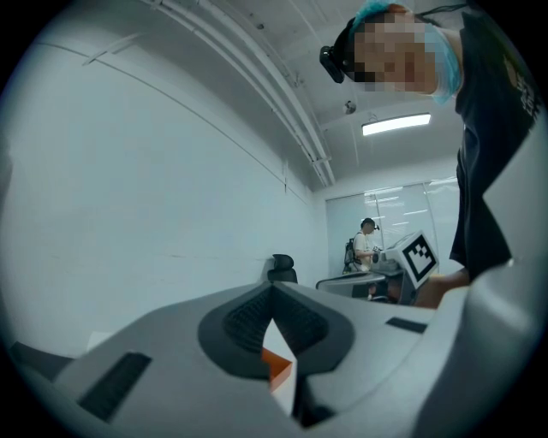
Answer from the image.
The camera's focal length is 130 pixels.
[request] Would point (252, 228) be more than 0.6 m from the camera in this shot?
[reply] Yes
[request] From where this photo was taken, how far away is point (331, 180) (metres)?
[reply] Roughly 2.65 m
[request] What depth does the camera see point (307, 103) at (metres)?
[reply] Roughly 1.53 m
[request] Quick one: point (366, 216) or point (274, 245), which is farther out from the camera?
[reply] Point (366, 216)
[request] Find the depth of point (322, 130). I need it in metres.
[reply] Roughly 2.33 m
